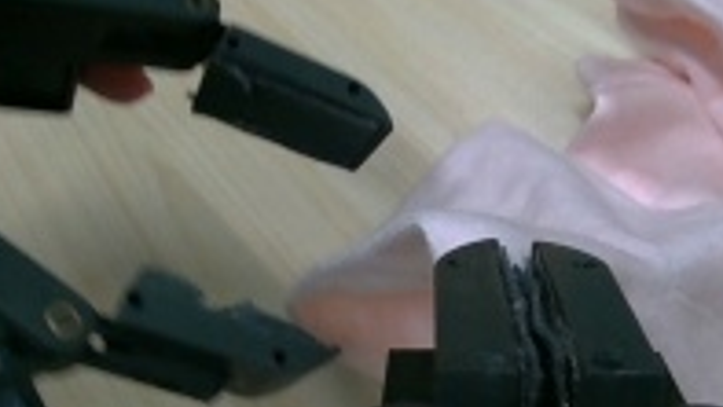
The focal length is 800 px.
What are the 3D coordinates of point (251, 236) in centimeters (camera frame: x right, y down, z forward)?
(-3.3, 1.1, 25.1)

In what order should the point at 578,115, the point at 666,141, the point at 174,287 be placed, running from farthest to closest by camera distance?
the point at 578,115 → the point at 666,141 → the point at 174,287

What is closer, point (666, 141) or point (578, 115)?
point (666, 141)

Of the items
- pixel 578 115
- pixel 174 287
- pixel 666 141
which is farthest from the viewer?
pixel 578 115

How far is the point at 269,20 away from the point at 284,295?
11.7 centimetres

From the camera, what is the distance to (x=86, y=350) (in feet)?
0.474

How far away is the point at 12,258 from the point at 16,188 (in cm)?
16.2

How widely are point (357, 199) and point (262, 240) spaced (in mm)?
32

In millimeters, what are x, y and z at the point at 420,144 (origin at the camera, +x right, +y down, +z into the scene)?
(19, -18, 254)

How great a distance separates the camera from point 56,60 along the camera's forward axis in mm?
166

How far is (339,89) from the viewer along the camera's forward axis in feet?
0.583

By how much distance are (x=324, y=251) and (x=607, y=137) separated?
0.089 metres

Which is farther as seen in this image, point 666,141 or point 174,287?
point 666,141

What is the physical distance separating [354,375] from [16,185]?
0.482 ft

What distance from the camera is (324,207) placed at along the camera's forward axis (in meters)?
0.250

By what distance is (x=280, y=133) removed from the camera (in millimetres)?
183

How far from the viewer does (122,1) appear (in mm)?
160

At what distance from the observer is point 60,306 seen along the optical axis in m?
0.141

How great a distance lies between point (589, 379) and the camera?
7.4 centimetres

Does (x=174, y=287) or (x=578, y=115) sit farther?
(x=578, y=115)

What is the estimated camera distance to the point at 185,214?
263 mm

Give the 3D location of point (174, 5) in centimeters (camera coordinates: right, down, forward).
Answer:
(-3.6, -3.9, 16.5)

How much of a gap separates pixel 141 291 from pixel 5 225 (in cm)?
14.9
